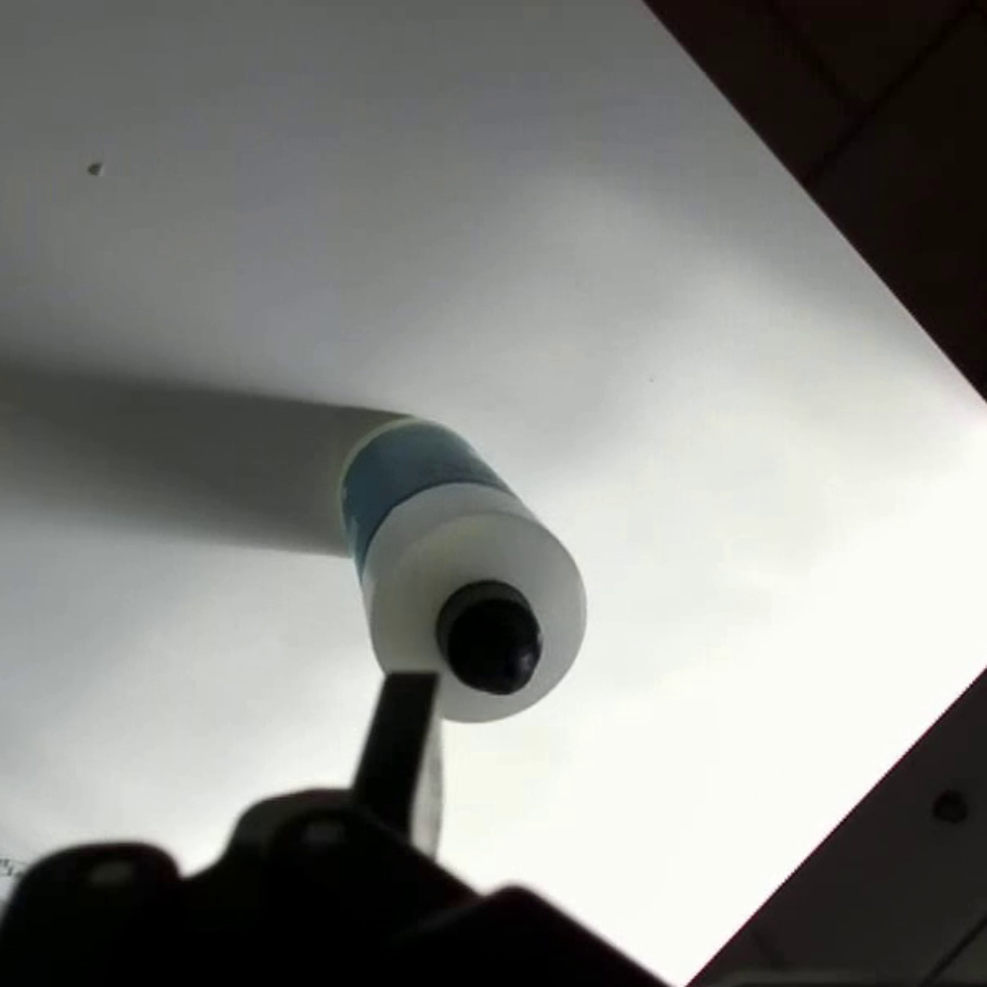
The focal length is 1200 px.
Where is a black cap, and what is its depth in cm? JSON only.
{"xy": [491, 641], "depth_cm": 31.0}
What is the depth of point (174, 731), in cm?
50.4
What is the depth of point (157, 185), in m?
0.442
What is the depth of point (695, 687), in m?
0.550
